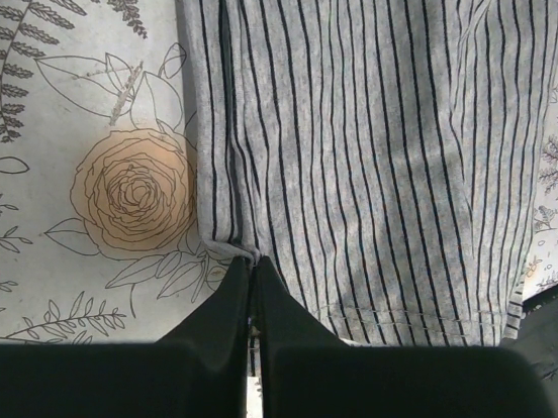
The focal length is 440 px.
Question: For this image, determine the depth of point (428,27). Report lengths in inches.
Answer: 6.5 in

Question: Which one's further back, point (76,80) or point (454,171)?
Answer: point (454,171)

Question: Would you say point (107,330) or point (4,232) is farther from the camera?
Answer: point (107,330)

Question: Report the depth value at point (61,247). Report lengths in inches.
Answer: 4.8 in

